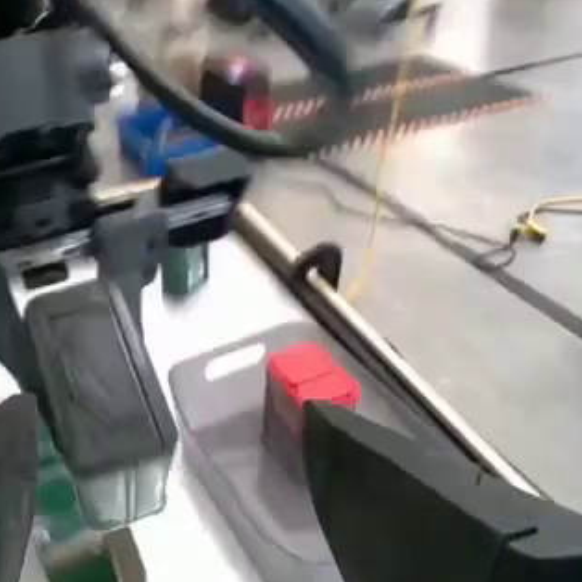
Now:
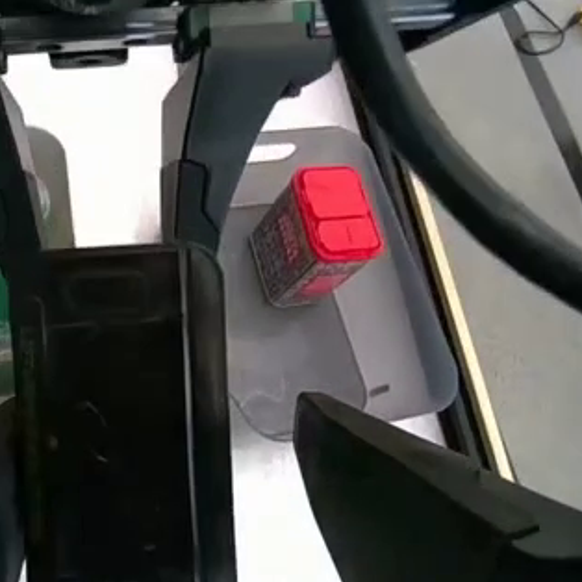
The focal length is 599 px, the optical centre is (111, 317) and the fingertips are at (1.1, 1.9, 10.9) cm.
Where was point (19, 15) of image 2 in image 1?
[7, 249]
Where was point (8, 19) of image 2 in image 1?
[1, 252]
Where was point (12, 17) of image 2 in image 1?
[3, 251]
